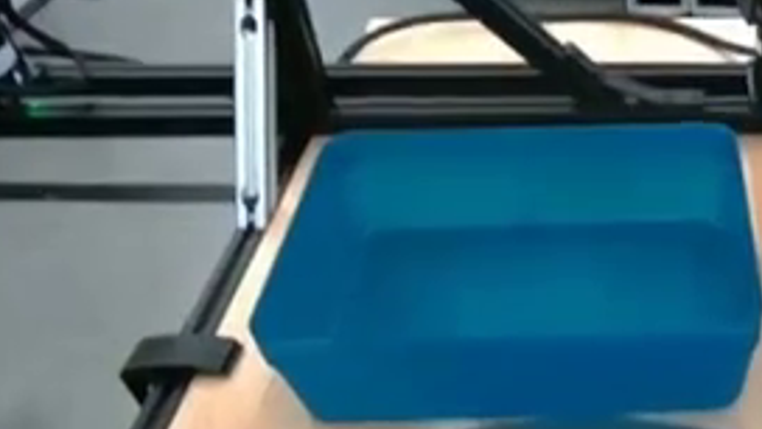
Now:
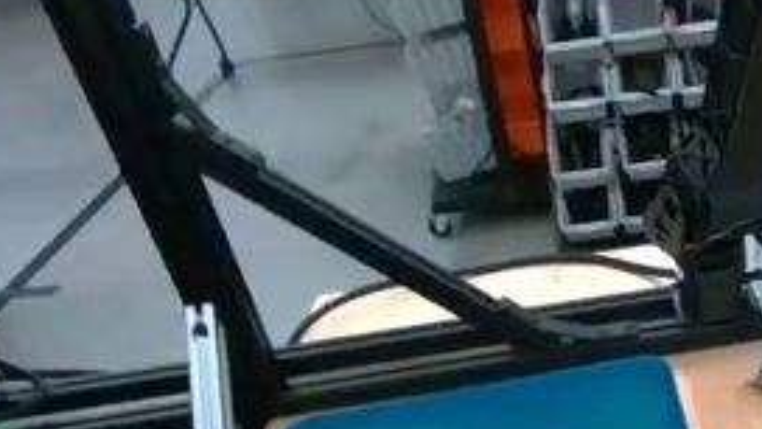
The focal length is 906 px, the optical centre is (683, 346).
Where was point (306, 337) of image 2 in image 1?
[359, 57]
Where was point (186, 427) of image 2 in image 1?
[228, 130]
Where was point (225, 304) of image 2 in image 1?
[277, 2]
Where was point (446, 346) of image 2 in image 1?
[505, 89]
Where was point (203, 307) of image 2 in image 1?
out of view
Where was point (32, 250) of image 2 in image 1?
out of view
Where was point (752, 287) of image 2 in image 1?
out of view
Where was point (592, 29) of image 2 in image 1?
out of view
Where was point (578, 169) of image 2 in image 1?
out of view
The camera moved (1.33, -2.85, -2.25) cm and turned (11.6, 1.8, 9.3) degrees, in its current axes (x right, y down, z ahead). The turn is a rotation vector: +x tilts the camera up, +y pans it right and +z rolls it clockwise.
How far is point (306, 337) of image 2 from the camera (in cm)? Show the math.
Match in image 1: (359, 57)
Lens distortion: small
Without the rotation = (359, 57) rotated by (-11.6, -1.8, -9.3) degrees = (312, 302)
Disparity in y = 302 - 337 = -35 px
Pixels from centre = 302 - 346 = -44 px
Depth = (focal length * move down - pixels from centre * move ahead) / disparity = (906 * (-2.85) - (-44) * (-2.25)) / (-35) = (-2582.1 - 99) / (-35) = -2681.1 / (-35) = 76.6 cm
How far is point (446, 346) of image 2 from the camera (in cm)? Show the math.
Match in image 1: (505, 89)
Lens distortion: small
Without the rotation = (505, 89) rotated by (-11.6, -1.8, -9.3) degrees = (458, 310)
Disparity in y = 310 - 346 = -36 px
Pixels from centre = 310 - 346 = -36 px
Depth = (focal length * move down - pixels from centre * move ahead) / disparity = (906 * (-2.85) - (-36) * (-2.25)) / (-36) = (-2582.1 - 81) / (-36) = -2663.1 / (-36) = 74.0 cm
